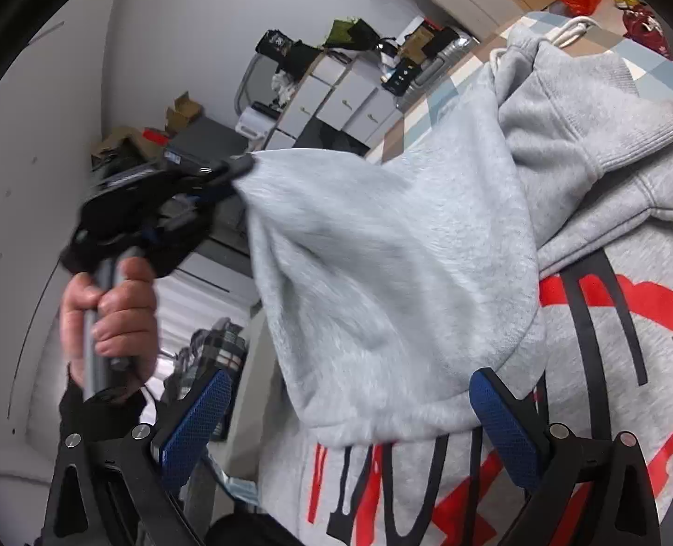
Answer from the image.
(1) Which lies at the greater depth: pixel (142,226) or pixel (271,136)?
Solution: I think pixel (271,136).
(2) Which lies at the greater depth: pixel (301,50) or pixel (234,85)?
Solution: I think pixel (234,85).
(3) Which lies at the greater depth: pixel (227,312) or pixel (550,410)?
Solution: I think pixel (227,312).
